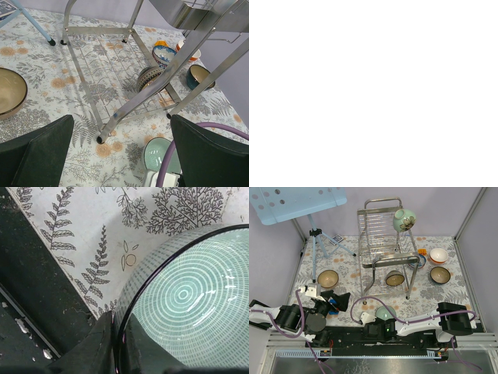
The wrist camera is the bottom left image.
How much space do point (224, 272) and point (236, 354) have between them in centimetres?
5.2

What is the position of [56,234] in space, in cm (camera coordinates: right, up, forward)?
(-3.7, 2.5, 15.2)

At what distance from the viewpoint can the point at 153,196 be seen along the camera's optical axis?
0.169 m

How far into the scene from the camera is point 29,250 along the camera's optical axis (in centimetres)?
15.2

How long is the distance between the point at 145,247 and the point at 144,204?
0.026 metres

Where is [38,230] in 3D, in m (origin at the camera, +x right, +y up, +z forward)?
(-0.046, 0.026, 0.147)

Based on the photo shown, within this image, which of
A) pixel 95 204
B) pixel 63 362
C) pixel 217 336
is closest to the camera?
pixel 63 362

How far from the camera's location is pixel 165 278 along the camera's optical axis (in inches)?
6.61

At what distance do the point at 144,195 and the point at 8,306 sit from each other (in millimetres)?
102

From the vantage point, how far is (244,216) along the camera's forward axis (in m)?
0.203

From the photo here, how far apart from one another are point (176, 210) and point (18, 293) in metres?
0.109

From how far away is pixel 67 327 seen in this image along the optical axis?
0.173 meters

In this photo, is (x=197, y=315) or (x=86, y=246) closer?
(x=86, y=246)

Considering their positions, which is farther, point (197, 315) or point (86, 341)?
point (197, 315)

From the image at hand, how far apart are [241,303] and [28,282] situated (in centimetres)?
13.3

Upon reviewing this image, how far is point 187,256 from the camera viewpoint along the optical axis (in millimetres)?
166

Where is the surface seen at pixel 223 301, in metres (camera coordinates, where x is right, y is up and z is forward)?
(0.065, -0.014, 0.184)

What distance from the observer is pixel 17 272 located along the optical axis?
15.1 cm

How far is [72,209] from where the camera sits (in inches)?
5.97

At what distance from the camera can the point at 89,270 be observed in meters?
0.165

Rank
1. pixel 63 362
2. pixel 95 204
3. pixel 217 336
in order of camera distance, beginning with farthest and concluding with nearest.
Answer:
pixel 217 336 > pixel 95 204 > pixel 63 362

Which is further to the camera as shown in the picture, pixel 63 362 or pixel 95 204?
pixel 95 204

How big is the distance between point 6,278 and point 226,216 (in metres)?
0.150
